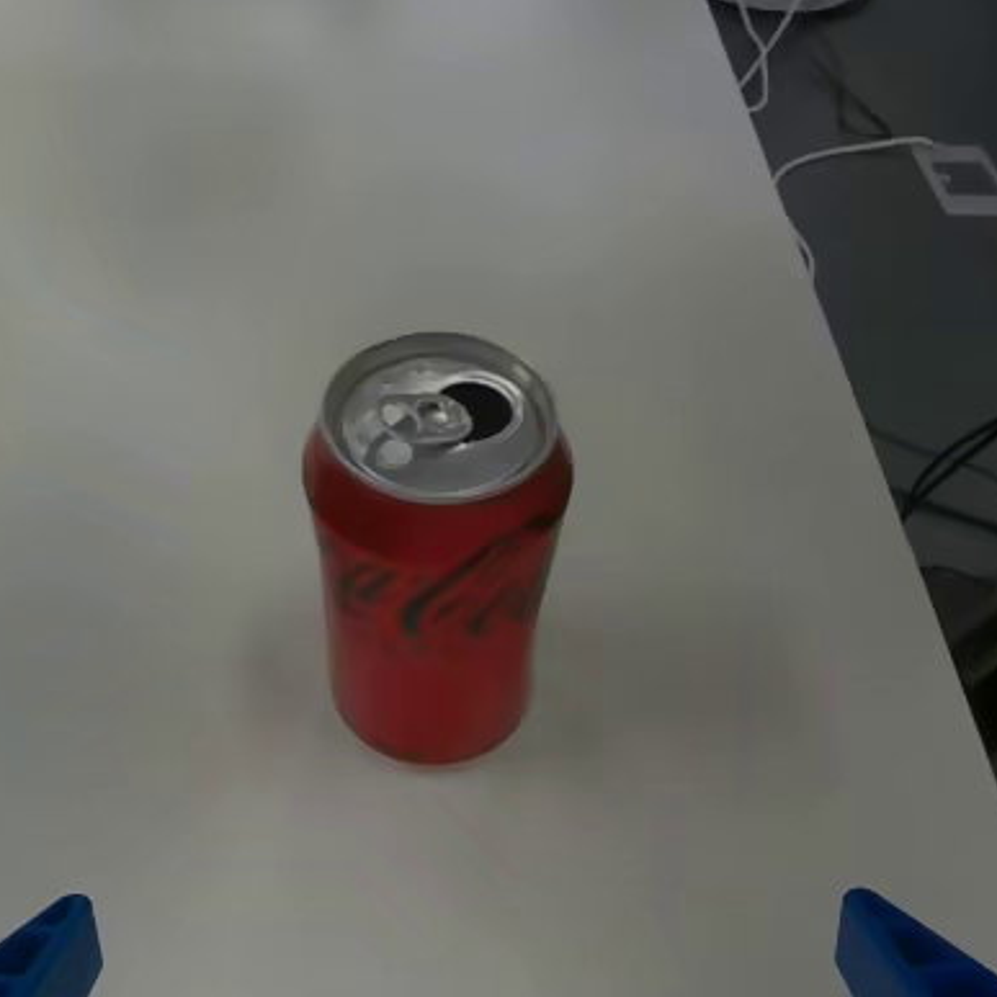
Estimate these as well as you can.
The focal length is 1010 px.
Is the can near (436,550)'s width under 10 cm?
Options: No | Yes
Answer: Yes
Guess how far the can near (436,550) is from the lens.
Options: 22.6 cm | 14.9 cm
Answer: 22.6 cm
